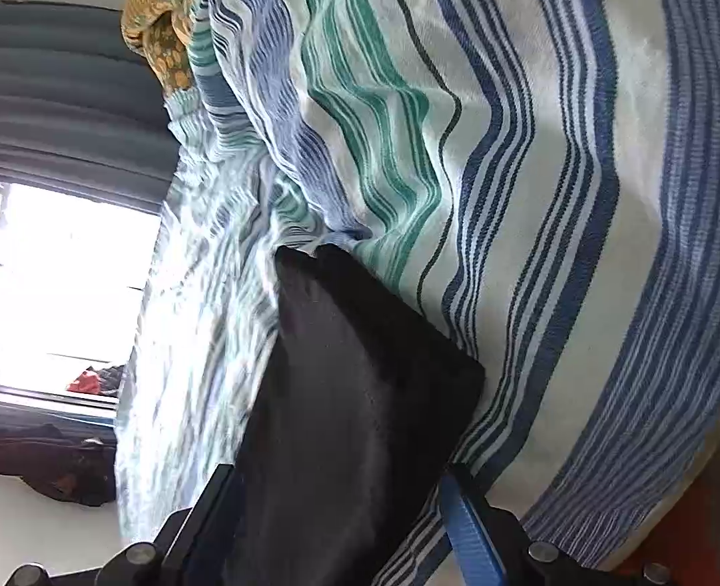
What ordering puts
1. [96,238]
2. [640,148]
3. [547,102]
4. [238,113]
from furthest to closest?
[96,238] → [238,113] → [547,102] → [640,148]

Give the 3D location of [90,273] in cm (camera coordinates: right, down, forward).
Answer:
(-198.2, -22.7, 258.3)

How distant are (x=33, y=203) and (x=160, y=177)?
105.4cm

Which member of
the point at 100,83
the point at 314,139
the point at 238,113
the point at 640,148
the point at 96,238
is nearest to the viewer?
the point at 640,148

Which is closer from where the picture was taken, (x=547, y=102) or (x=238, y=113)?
(x=547, y=102)

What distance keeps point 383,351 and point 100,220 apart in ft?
9.633

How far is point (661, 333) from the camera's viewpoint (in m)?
0.085

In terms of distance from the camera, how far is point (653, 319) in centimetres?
8.6

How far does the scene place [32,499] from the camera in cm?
205.8

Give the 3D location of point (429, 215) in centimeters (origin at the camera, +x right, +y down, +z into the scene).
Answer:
(2.7, -3.1, 15.9)

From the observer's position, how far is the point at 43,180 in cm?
189.8

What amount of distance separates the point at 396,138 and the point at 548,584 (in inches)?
6.26

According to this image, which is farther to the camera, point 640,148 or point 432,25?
point 432,25

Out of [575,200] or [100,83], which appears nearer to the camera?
[575,200]

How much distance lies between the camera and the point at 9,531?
1.702 meters

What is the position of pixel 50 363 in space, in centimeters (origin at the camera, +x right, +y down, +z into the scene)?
(-263.5, 47.7, 273.9)

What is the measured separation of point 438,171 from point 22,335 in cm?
366.2

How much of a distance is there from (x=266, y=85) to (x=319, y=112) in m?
0.058

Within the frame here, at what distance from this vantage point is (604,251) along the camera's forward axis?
9.5cm

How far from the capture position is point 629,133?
82mm

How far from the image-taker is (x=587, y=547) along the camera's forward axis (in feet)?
0.331

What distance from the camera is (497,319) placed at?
0.120 meters

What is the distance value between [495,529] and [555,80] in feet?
0.380
